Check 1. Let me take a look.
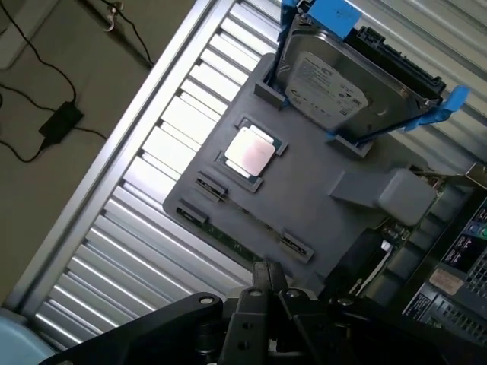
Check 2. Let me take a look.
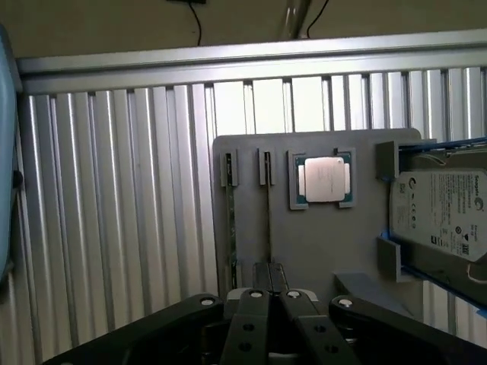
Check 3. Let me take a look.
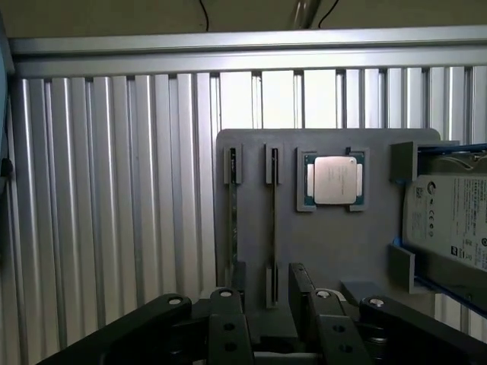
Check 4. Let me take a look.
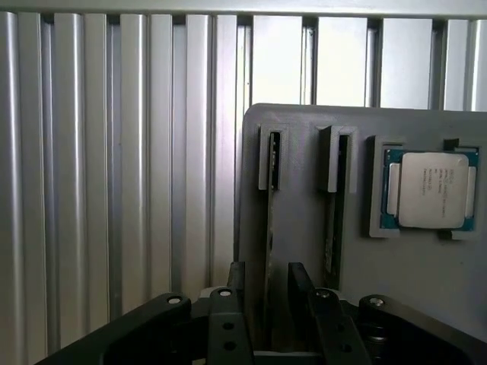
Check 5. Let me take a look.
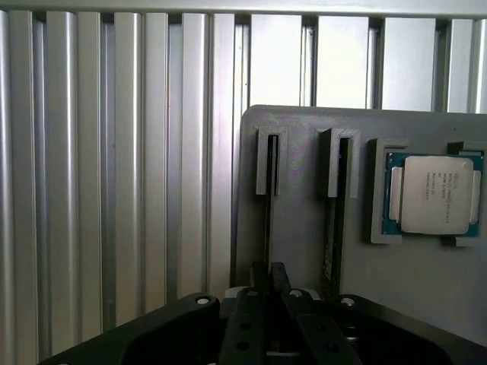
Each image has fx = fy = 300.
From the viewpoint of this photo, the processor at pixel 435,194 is 16 centimeters away.
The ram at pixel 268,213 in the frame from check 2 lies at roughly 29 centimeters from the camera.
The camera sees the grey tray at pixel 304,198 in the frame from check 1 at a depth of 32 centimeters.
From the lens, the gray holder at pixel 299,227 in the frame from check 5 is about 17 centimeters away.
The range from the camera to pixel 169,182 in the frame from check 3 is 29 centimeters.
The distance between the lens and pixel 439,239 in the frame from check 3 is 22 centimeters.
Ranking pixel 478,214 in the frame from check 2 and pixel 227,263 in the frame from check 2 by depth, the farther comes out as pixel 227,263 in the frame from check 2.
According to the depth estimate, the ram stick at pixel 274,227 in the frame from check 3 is 27 centimeters from the camera.
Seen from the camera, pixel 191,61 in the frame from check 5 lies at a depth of 18 centimeters.
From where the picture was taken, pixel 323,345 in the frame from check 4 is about 7 centimeters away.
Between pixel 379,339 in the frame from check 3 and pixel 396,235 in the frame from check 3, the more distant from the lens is pixel 396,235 in the frame from check 3.
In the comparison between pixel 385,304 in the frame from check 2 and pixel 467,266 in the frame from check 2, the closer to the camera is pixel 467,266 in the frame from check 2.
